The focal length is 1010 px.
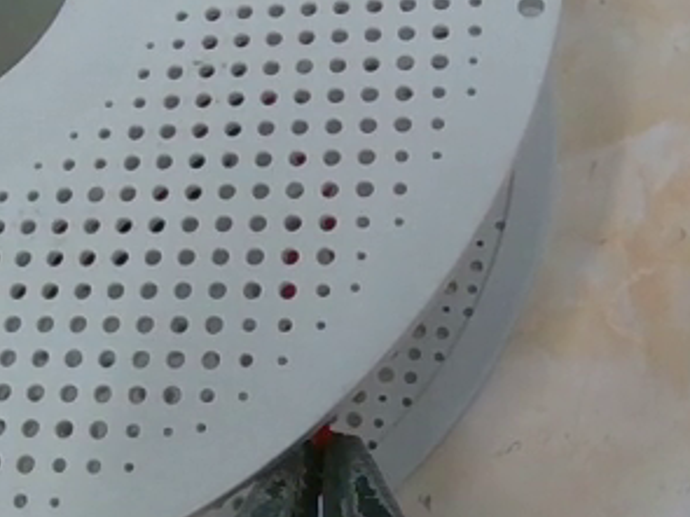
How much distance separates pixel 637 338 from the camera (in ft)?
0.610

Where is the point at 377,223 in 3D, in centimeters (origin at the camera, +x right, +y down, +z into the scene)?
(0.4, -0.4, 13.2)

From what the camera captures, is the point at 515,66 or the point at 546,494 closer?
the point at 515,66

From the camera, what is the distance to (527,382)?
0.611 feet

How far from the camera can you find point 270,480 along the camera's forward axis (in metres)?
0.123

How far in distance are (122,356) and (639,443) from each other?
0.097 meters

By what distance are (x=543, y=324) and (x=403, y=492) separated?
0.041 metres

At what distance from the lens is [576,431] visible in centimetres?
18.1

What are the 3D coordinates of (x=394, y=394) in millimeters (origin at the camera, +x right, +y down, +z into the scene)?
(9, 26, 188)

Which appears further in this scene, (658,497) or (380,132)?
(658,497)

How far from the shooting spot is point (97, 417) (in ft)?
0.419

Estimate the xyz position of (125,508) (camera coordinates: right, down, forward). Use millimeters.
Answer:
(-27, 31, 123)

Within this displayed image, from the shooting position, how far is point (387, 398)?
0.617ft

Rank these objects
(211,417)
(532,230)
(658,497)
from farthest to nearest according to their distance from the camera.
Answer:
(532,230) > (658,497) > (211,417)

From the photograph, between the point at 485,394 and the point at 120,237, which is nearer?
the point at 120,237

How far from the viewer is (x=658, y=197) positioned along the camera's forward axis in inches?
7.69

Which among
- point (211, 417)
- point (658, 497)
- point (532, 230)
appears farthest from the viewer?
point (532, 230)

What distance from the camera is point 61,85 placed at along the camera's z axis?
5.86 inches

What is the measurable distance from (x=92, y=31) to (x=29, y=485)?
0.067m

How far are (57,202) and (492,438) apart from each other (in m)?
0.089

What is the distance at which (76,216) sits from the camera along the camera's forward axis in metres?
0.140

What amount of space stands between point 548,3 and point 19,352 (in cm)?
8.5
